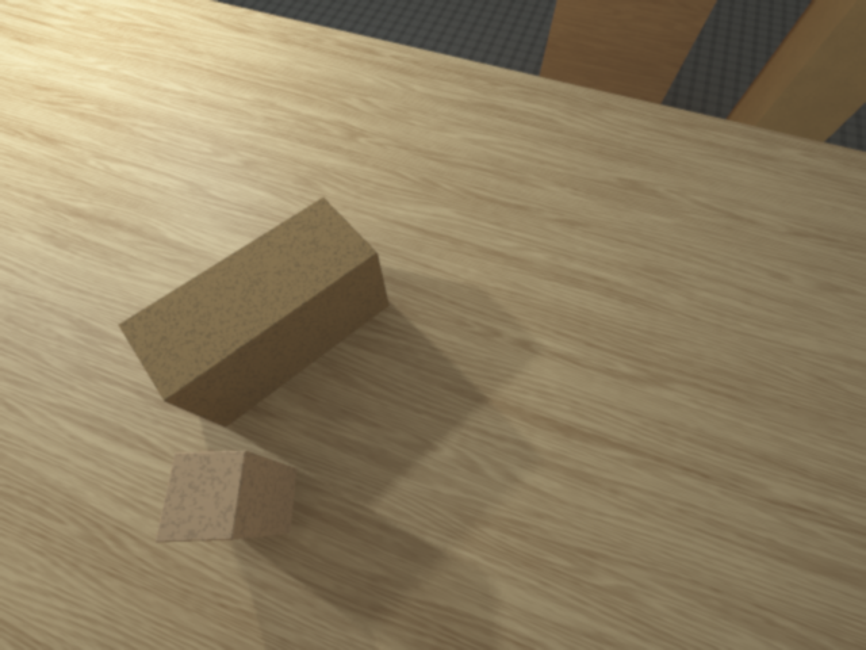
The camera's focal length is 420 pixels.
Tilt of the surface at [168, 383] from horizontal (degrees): 0
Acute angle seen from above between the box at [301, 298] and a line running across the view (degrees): 41
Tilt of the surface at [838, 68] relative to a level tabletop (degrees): 90
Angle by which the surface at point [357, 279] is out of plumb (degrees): 0
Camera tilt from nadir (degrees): 25
